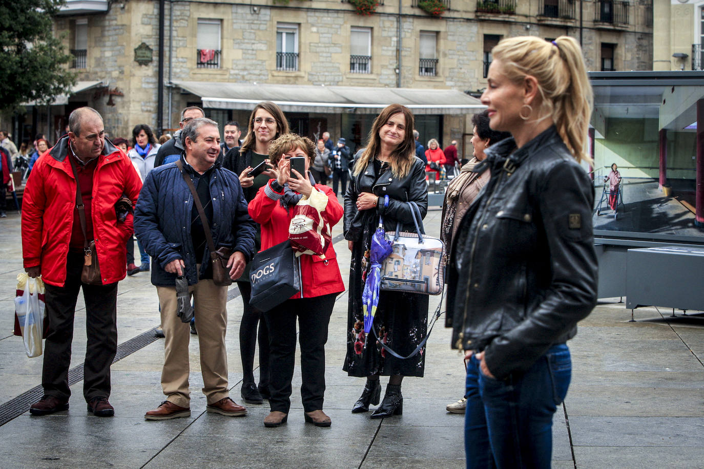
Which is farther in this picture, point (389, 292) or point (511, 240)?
point (389, 292)

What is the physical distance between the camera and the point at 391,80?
34375 millimetres

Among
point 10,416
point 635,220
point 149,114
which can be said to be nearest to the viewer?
point 10,416

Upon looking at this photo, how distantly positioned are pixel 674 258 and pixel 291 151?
4317mm

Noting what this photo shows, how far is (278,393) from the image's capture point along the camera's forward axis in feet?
15.7

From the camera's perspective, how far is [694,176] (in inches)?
331

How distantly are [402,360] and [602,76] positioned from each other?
482 cm

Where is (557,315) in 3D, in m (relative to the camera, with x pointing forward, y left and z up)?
(2.21, -0.54, -0.21)

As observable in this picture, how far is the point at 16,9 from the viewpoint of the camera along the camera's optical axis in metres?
22.0

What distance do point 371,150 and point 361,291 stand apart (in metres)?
0.87

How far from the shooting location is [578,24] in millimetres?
37156

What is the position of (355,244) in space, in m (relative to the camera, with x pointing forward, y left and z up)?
(5.16, -0.02, -0.06)

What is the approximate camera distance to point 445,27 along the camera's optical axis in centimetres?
3488

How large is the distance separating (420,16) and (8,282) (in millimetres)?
26847

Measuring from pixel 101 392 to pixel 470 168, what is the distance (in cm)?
260

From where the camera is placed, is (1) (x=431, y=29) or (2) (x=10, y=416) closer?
(2) (x=10, y=416)

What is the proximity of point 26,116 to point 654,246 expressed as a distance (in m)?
30.4

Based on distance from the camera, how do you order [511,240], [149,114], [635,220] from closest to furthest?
[511,240], [635,220], [149,114]

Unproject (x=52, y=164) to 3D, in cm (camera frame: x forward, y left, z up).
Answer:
(507, 182, 42)

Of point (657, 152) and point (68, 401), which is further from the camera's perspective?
point (657, 152)

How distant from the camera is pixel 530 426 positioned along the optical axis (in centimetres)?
237

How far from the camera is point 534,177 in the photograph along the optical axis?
2309mm

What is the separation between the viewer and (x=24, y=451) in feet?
14.3
